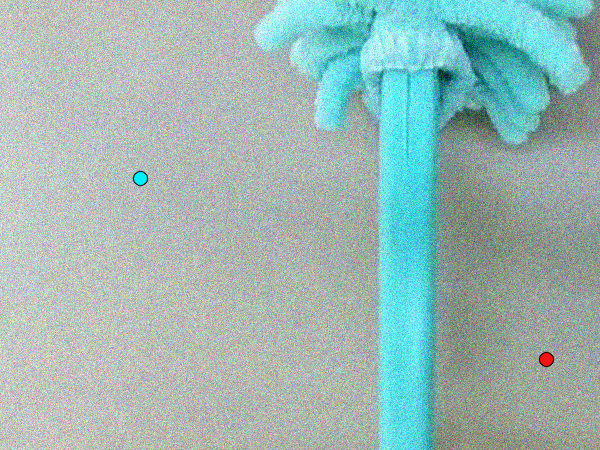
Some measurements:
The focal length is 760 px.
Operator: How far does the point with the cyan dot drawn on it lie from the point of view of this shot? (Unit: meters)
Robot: 0.242 m
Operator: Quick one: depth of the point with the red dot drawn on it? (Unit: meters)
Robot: 0.193 m
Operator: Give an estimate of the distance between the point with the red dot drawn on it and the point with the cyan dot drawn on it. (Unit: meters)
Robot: 0.138 m
